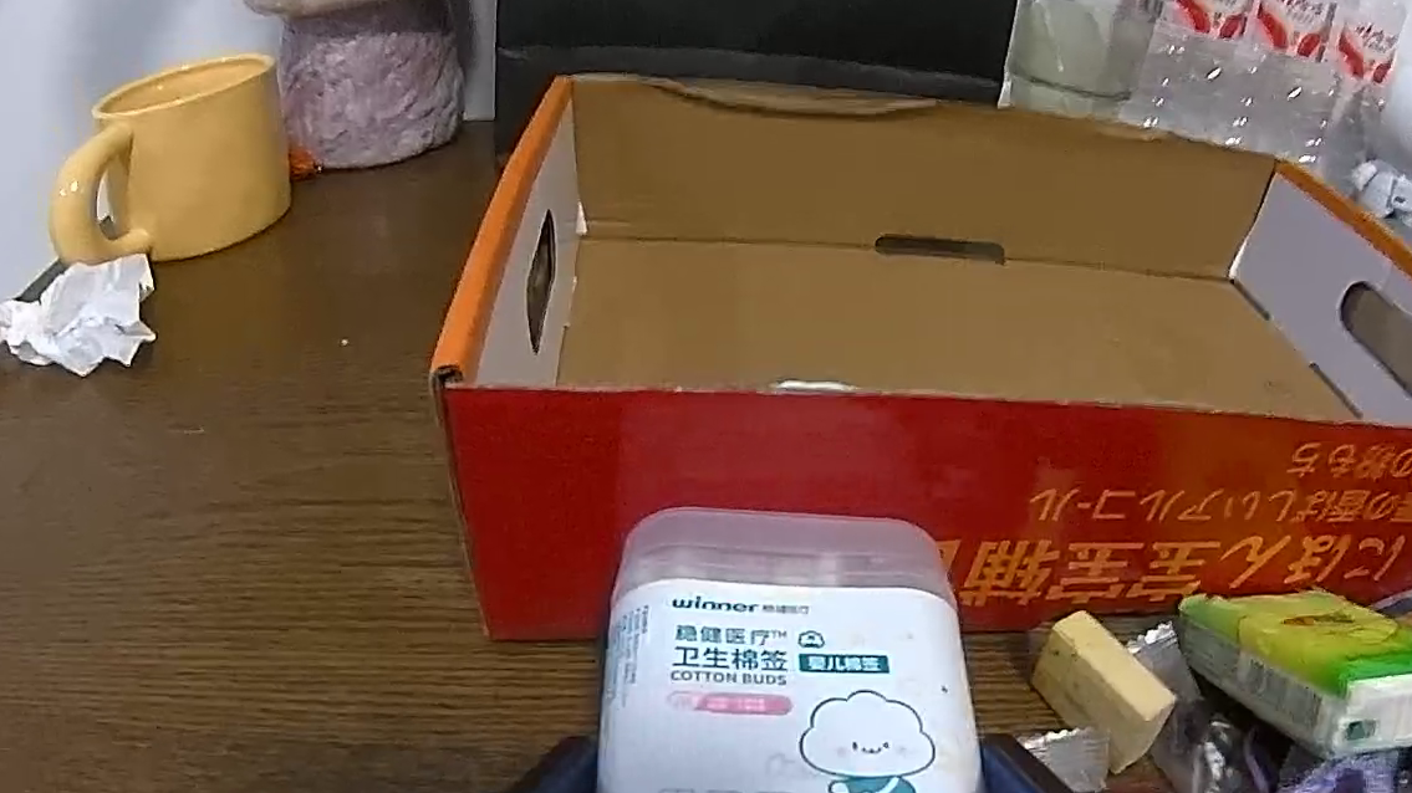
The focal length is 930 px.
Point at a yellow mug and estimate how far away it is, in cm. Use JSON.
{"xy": [188, 162], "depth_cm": 32.1}
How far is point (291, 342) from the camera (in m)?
0.300
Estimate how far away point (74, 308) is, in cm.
28.1
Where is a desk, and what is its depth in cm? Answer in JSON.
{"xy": [113, 640], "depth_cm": 19.1}
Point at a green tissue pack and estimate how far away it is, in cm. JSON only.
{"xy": [1333, 671], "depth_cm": 16.3}
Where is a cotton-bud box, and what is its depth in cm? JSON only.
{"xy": [791, 715], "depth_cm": 14.1}
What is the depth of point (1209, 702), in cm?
20.2
